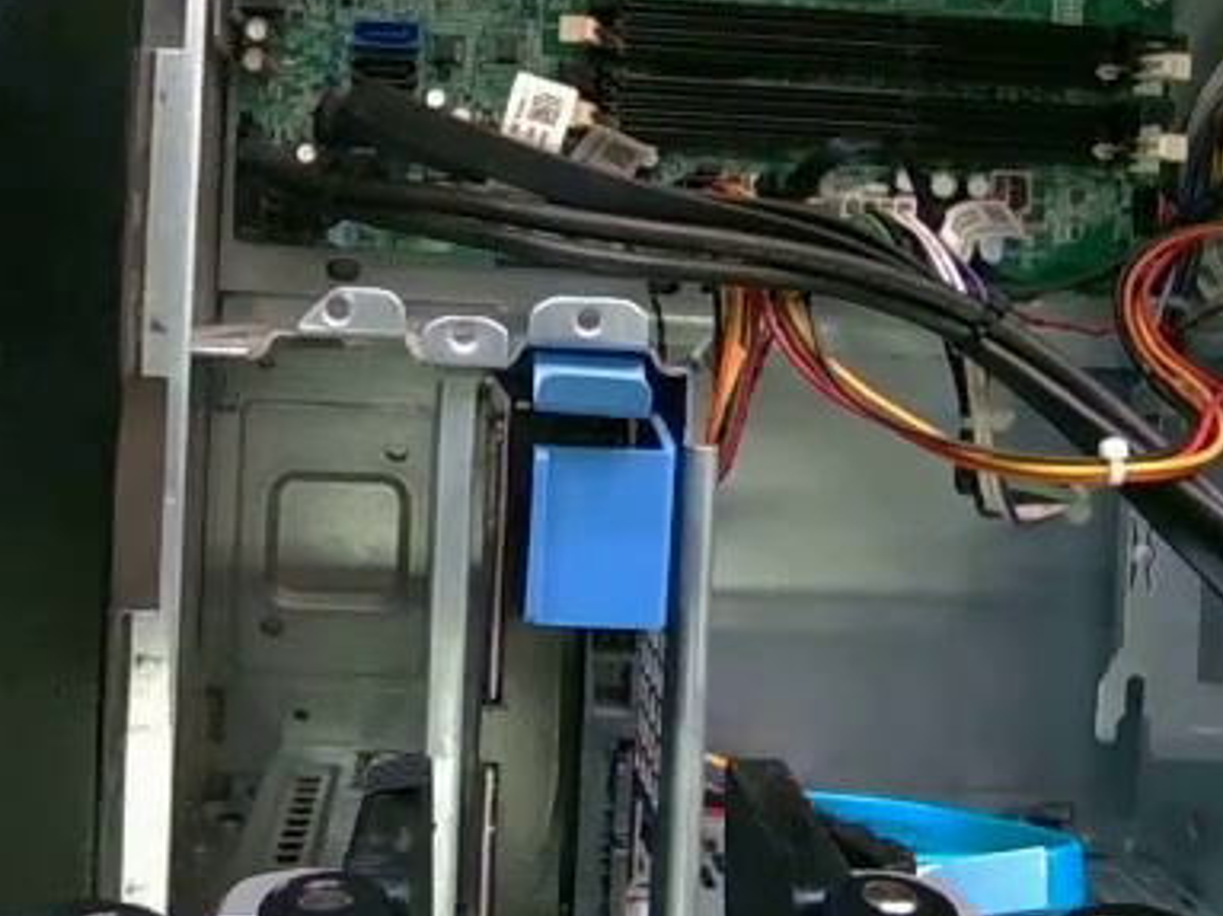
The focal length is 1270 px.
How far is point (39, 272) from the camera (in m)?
0.163
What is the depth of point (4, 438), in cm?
16.3
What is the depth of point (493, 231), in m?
0.256
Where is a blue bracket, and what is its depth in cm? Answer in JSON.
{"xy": [605, 499], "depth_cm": 18.3}
